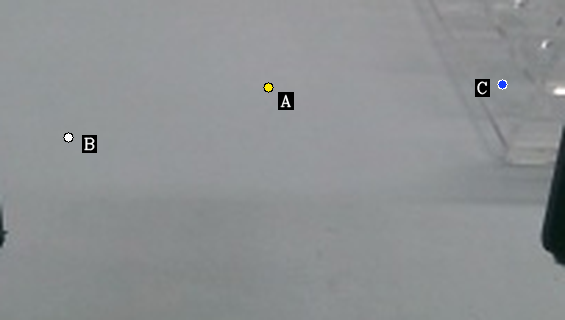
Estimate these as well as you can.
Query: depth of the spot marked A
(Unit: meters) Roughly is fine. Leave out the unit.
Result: 0.23
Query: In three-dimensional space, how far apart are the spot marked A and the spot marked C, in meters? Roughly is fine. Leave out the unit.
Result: 0.09
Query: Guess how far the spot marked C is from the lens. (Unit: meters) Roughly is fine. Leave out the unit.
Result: 0.24
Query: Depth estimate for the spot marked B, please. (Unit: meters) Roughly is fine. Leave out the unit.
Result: 0.19
